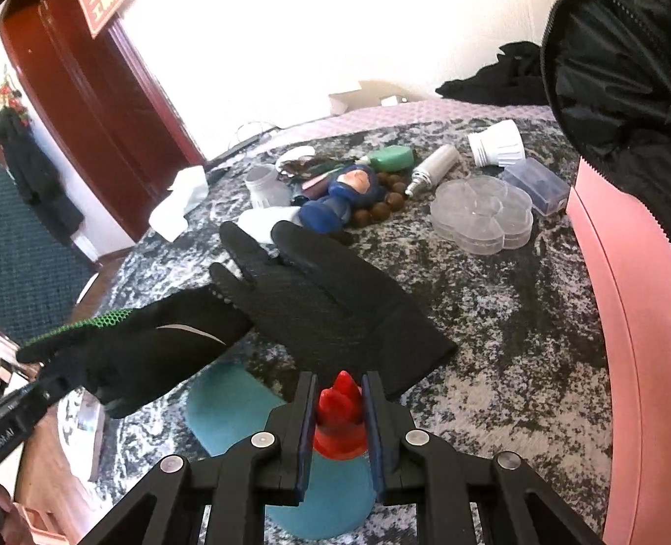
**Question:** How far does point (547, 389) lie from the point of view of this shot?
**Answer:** Point (547, 389) sits about 152 mm away.

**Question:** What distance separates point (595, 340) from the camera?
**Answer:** About 157 mm from the camera.

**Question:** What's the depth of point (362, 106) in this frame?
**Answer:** Depth: 651 mm.

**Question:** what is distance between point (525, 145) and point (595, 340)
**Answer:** Approximately 299 mm.

